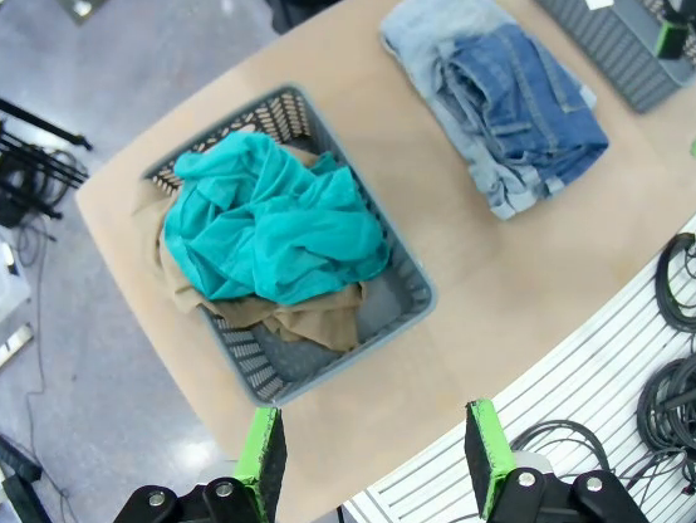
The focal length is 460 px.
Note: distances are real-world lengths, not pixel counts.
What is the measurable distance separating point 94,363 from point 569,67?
5.591ft

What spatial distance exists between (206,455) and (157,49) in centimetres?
157.6

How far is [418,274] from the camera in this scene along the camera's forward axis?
477mm

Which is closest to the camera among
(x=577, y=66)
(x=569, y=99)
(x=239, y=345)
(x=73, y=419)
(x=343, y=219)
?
(x=343, y=219)

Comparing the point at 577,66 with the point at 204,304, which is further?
the point at 577,66

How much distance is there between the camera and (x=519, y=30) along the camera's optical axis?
54.1 centimetres

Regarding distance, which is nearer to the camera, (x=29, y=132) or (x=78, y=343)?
(x=78, y=343)

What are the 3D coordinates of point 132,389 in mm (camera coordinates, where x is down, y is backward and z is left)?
(454, -1479, 776)

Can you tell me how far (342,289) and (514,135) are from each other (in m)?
0.29

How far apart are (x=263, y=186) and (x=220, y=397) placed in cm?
29.9

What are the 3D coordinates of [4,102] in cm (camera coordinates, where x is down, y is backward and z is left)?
(-48.0, -103.0, 102.4)

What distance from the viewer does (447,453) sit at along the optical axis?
0.69 metres

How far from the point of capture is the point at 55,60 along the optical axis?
1658 mm

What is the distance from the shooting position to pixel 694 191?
1.904 ft

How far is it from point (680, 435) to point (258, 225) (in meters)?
0.79

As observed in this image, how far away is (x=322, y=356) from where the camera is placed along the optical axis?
0.57 meters

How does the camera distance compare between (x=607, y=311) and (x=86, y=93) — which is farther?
(x=86, y=93)

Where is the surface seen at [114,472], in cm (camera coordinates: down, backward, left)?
(78.3, -143.8, 87.9)

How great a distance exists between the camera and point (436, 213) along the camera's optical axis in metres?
0.59

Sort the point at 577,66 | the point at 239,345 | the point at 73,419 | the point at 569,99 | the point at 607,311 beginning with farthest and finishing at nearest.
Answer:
the point at 73,419 > the point at 607,311 > the point at 577,66 > the point at 569,99 > the point at 239,345

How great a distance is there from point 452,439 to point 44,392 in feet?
5.30

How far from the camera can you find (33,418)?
1.48 m

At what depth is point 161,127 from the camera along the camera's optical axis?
0.63 m
